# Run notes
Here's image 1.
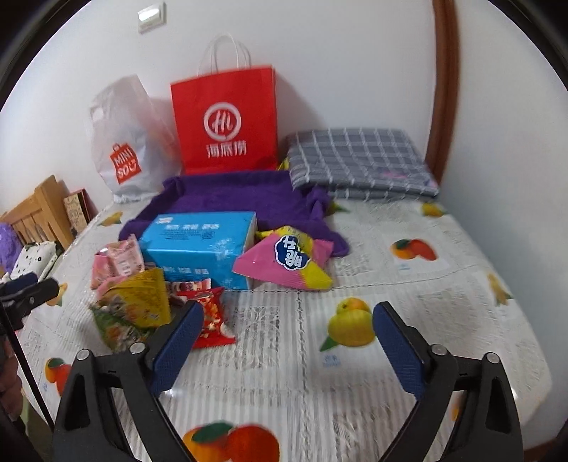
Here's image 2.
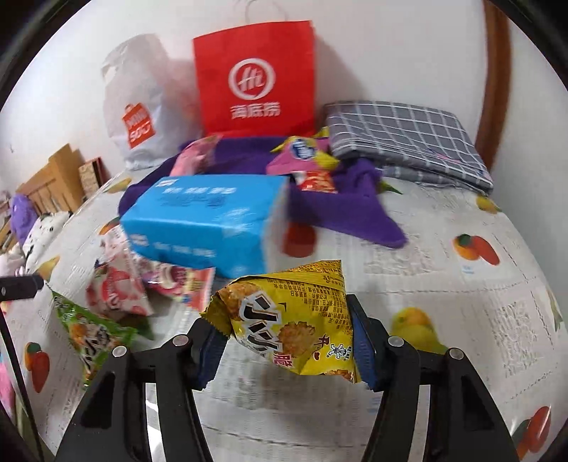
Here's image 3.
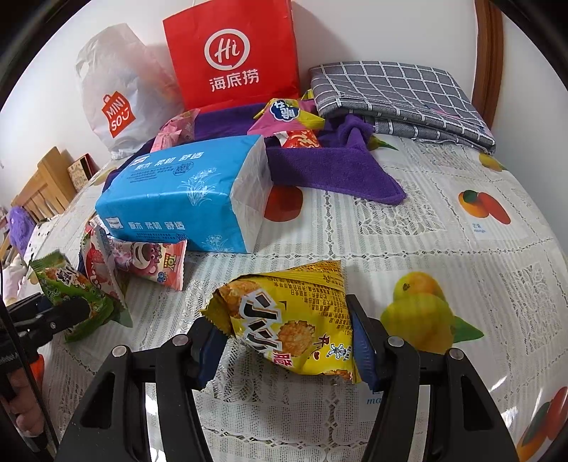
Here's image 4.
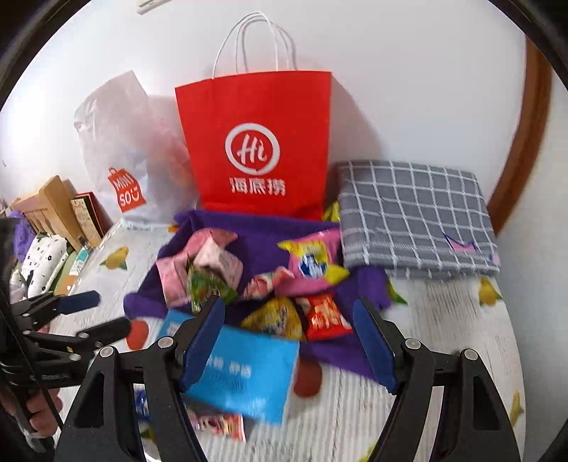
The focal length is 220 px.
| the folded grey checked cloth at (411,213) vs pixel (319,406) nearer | pixel (319,406) |
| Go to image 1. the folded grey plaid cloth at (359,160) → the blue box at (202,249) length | 396 mm |
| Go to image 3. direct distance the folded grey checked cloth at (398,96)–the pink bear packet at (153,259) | 408 mm |
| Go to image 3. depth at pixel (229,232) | 140 mm |
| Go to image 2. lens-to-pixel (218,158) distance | 386 mm |
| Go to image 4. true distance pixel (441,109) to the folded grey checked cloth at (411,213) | 221 mm |
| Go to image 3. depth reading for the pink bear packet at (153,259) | 140 mm |
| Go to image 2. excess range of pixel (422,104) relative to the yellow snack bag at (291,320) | 284 mm |
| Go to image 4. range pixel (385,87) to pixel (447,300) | 375 mm |
